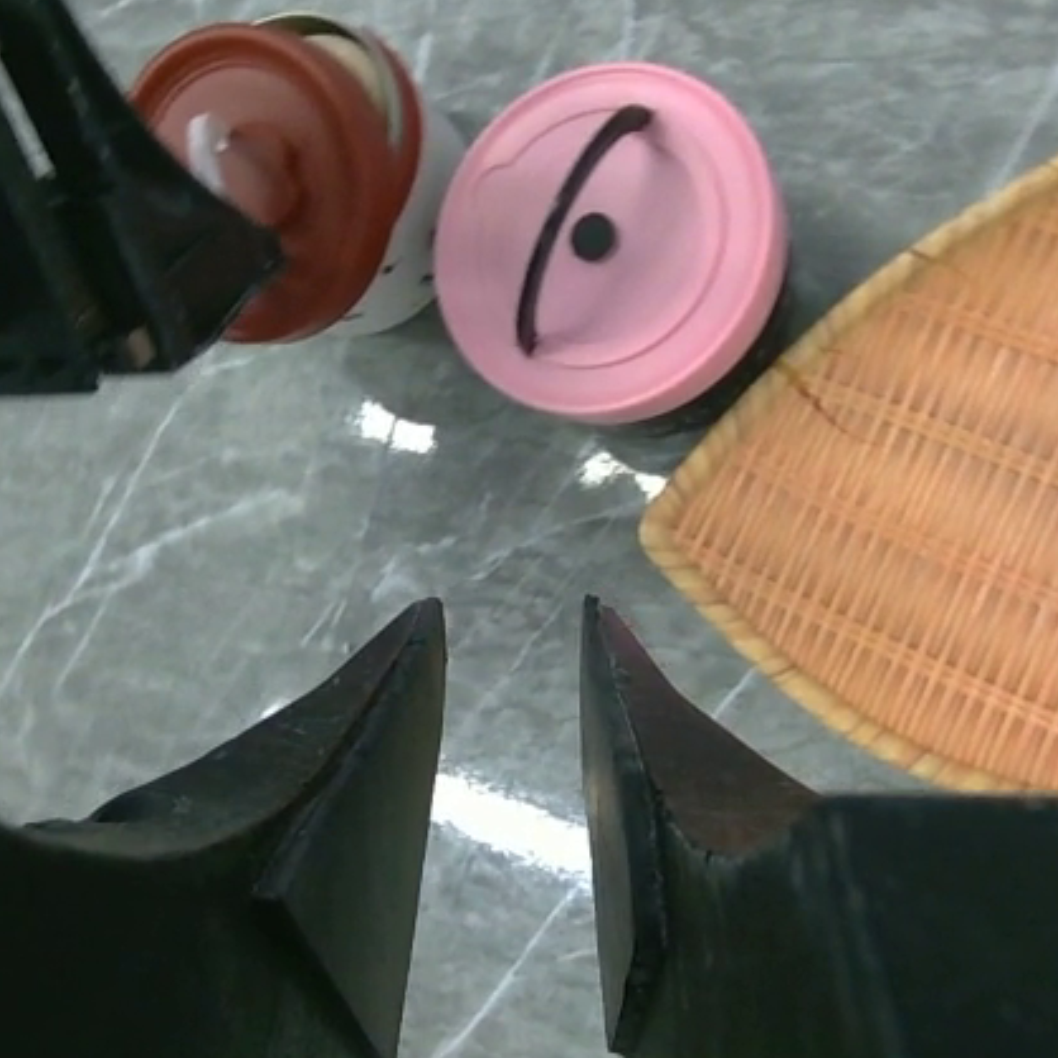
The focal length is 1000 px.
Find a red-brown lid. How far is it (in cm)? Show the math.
Location: (274, 140)
Edge pixels: (221, 22), (341, 315)
Apparent size = sqrt((341 - 221)**2 + (315 - 22)**2) = 317 px
True size ~ 11.1 cm
Depth = focal length * true size / apparent size = 1000 * 11.1 / 317 = 35.0 cm
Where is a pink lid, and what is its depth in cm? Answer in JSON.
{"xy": [606, 241], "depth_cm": 33.4}
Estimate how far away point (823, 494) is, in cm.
36.0
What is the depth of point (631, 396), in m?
0.326
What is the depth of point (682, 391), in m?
0.325
